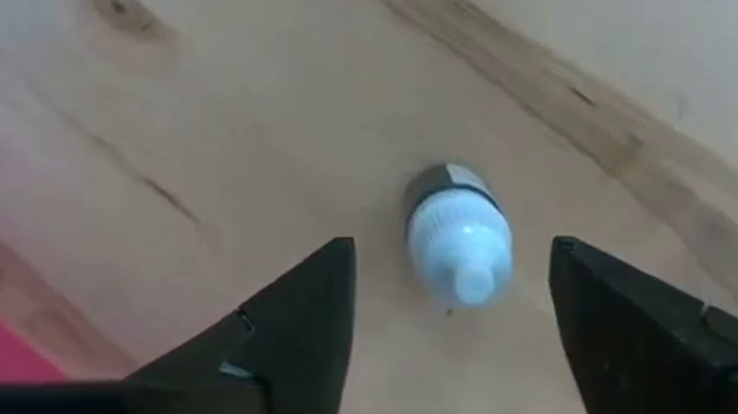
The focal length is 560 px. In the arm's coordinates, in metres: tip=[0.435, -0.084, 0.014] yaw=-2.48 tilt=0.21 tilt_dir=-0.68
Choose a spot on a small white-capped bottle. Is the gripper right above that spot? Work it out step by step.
Small white-capped bottle: pixel (458, 227)
Where the gripper would land: (467, 271)
Gap right in the image ≈ -0.003 m
Gap up in the image ≈ 0.014 m
Image right, in the arm's axes = (cos(yaw), sin(yaw)) = (cos(-2.48), sin(-2.48)) = (-0.789, -0.614)
Image up, in the arm's axes = (-sin(yaw), cos(yaw)) = (0.614, -0.789)
Move = gap right × image right + gap up × image up = -0.003 × (-0.789, -0.614) + 0.014 × (0.614, -0.789) = (0.011, -0.009) m
Target = tip + move = (0.435, -0.084) + (0.011, -0.009) = (0.446, -0.093) m
Distance to move = √(0.011² + (-0.009)²) = 0.014 m
Lined up (within 0.02 m)? 0.014 < 0.02, so yes
